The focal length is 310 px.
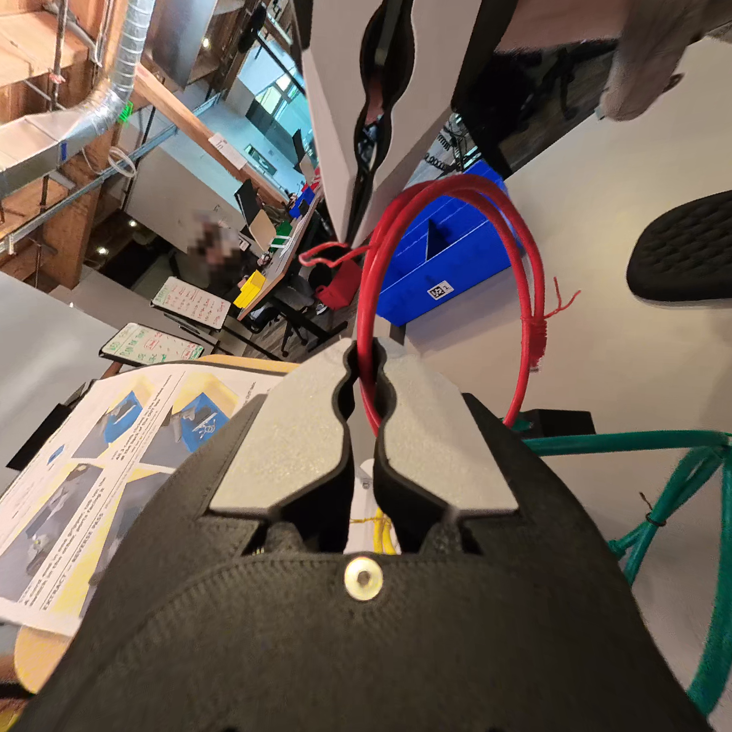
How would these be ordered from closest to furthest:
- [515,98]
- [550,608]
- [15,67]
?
[550,608], [515,98], [15,67]

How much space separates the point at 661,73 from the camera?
0.160 meters

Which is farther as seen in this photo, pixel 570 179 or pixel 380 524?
pixel 570 179

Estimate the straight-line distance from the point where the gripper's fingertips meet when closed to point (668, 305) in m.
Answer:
0.365

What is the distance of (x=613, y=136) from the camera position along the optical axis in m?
0.497

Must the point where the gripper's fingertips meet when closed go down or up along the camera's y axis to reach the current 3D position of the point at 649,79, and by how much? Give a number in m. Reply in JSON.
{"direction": "up", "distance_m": 0.142}

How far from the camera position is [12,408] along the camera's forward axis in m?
3.131

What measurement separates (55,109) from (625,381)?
194.56 inches

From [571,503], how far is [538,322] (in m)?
0.146

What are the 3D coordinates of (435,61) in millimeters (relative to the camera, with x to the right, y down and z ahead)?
(26, -114, 115)

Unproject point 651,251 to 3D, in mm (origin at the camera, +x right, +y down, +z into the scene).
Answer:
(317, -127, 341)

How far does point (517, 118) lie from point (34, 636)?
318.4 centimetres

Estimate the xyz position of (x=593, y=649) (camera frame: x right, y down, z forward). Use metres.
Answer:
(0.031, 0.039, 0.042)

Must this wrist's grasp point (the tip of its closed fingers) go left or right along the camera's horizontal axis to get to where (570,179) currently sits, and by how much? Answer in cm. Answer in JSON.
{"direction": "right", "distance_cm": 34.5}

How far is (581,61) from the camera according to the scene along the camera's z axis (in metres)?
2.105

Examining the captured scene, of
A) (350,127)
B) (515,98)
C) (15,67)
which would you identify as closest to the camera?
(350,127)

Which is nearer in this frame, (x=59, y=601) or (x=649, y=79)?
(x=649, y=79)

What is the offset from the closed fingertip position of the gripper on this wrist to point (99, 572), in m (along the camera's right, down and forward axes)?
(-0.247, 0.202, 0.141)

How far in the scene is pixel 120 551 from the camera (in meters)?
0.056

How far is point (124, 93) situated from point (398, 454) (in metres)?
4.979

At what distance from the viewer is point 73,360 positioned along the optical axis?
11.858ft

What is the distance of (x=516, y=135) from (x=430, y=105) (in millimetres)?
2845

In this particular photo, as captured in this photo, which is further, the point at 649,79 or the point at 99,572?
the point at 99,572

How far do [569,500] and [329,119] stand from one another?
14.0 cm

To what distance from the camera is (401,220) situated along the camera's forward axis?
0.112 metres

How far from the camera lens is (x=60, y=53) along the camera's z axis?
252.1 cm

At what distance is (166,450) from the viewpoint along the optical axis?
0.354m
